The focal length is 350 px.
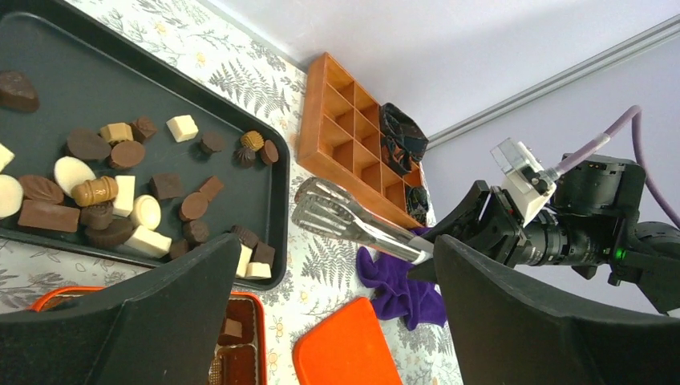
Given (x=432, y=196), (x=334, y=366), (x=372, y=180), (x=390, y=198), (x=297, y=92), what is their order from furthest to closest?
(x=432, y=196), (x=390, y=198), (x=372, y=180), (x=297, y=92), (x=334, y=366)

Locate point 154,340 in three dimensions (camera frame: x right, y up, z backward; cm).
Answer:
(-4.5, -3.4, -8.2)

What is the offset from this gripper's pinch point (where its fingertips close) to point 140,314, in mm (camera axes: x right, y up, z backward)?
(-43, -7, 73)

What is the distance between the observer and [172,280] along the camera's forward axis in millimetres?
91

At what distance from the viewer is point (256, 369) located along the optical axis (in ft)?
1.068

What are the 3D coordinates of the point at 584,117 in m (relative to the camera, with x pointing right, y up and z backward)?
(0.584, 0.190, -0.822)

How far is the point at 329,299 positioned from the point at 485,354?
1.415 ft

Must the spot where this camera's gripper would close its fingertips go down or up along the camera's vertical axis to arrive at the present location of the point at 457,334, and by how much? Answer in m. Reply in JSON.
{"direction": "down", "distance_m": 0.030}

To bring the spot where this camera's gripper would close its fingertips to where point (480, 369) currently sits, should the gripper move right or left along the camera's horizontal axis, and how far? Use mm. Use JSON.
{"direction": "right", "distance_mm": 43}

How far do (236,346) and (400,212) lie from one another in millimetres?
432

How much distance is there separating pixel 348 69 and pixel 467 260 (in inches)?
27.37

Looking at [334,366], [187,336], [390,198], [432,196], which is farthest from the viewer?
[432,196]

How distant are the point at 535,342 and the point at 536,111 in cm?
98.0

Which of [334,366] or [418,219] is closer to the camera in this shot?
[334,366]

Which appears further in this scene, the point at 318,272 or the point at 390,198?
the point at 390,198

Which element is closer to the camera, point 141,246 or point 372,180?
point 141,246

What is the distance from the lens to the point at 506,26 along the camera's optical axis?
0.696 metres

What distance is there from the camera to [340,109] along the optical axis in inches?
26.86

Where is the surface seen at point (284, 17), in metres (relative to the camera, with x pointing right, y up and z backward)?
(-0.101, 0.314, -0.600)

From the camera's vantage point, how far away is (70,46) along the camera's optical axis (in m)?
0.348

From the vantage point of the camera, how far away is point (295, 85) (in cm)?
64.1

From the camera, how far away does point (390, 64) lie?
2.452 feet

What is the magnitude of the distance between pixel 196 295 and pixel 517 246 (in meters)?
0.312

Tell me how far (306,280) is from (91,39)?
14.89 inches

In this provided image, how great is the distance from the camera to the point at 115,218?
313mm

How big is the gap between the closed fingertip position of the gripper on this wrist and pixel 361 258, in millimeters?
458

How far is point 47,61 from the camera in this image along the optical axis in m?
0.326
